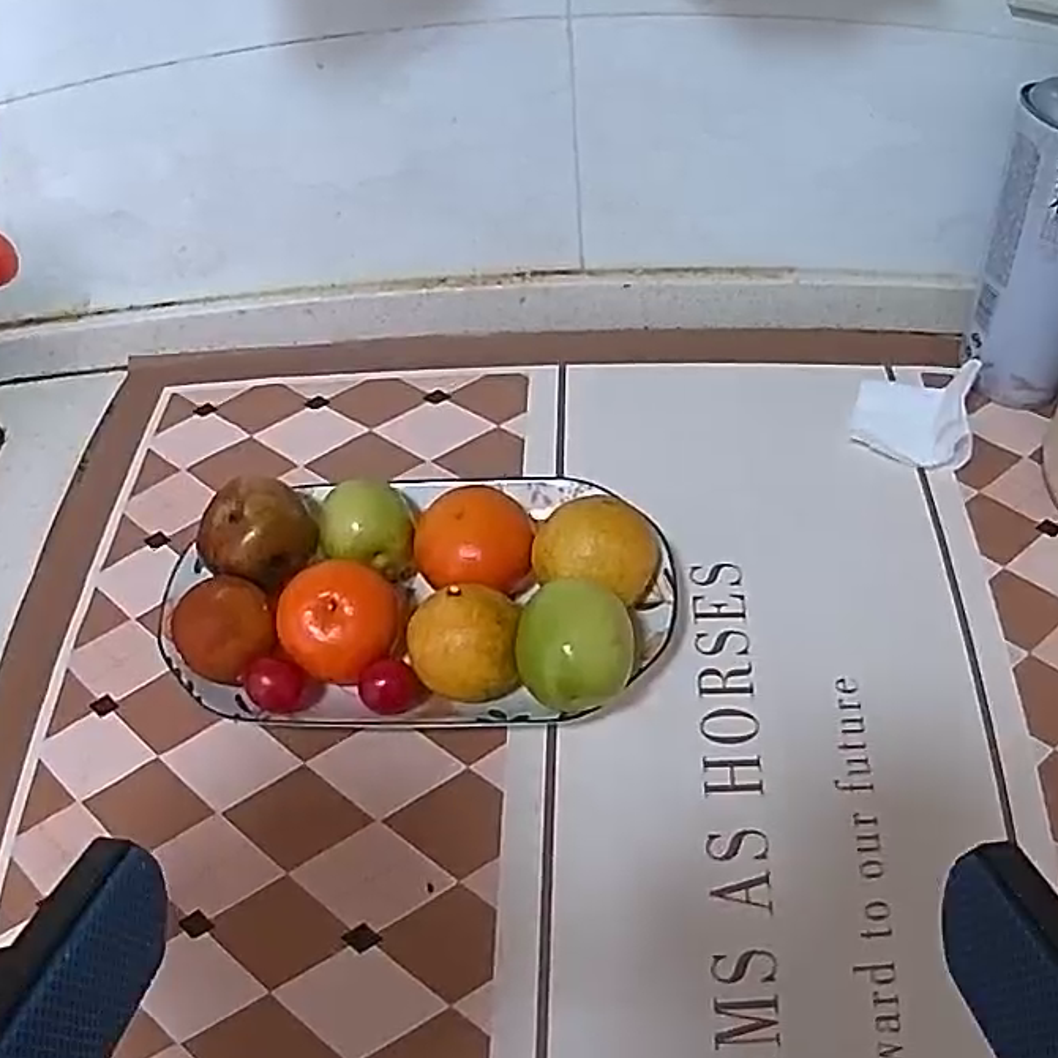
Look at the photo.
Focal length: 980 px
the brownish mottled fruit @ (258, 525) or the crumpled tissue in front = The brownish mottled fruit
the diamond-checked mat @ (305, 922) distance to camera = 0.426 m
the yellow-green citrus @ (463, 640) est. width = 0.051 m
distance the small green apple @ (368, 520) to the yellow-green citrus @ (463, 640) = 0.097 m
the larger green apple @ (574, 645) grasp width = 0.055 m
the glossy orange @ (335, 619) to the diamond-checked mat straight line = 0.147 m
